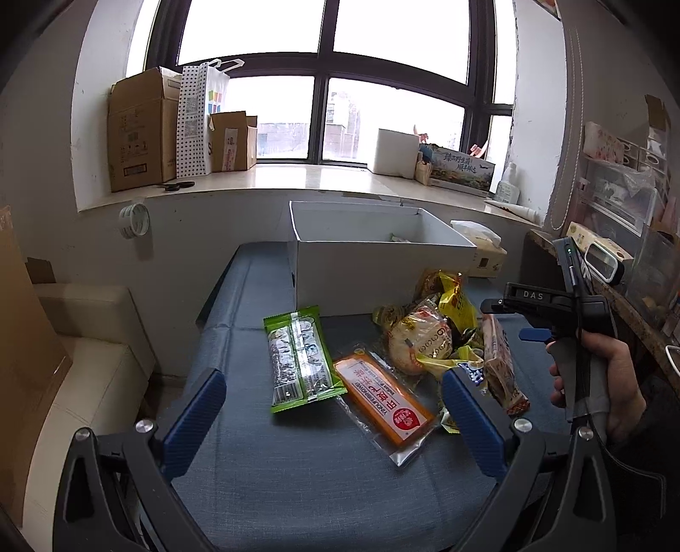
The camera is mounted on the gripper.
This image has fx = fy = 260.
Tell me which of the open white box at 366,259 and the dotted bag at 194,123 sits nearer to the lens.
the open white box
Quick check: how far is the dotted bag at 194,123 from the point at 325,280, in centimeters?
71.9 centimeters
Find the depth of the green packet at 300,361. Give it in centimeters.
28.3 centimeters
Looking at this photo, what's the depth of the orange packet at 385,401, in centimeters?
25.6 centimeters
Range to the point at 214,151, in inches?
28.3 inches
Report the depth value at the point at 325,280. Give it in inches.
13.9 inches
